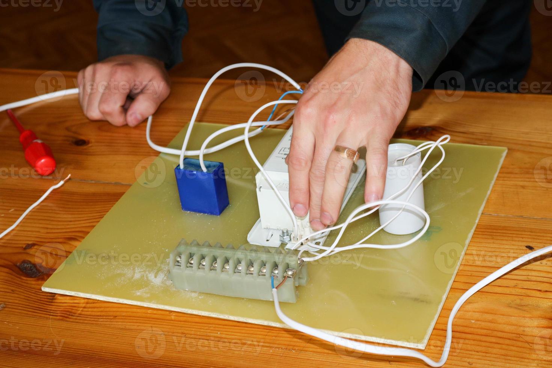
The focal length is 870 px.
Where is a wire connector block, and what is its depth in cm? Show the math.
Position in the image: (236, 271)
Opposite edges: (169, 264), (307, 277)
Span in the image = sqrt((307 - 169)**2 + (277 - 264)**2) = 139 px
Physical span ~ 11.5 cm
Distance from the camera = focal length * physical span / span in the image = 870 * 11.5 / 139 = 72.0 cm
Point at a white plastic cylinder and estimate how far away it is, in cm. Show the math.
Position in the image: (395, 184)
Opposite edges: (402, 144), (402, 234)
Span in the image = 234 - 144 = 90 px
Physical span ~ 8.0 cm
Distance from the camera = focal length * physical span / span in the image = 870 * 8.0 / 90 = 77.3 cm
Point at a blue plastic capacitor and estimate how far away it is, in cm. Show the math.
Position in the image: (202, 187)
Opposite edges: (184, 159), (221, 212)
Span in the image = sqrt((221 - 184)**2 + (212 - 159)**2) = 65 px
Physical span ~ 6.1 cm
Distance from the camera = focal length * physical span / span in the image = 870 * 6.1 / 65 = 81.6 cm
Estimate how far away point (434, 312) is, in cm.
69.0
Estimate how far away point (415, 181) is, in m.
0.757
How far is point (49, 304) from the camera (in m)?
0.745
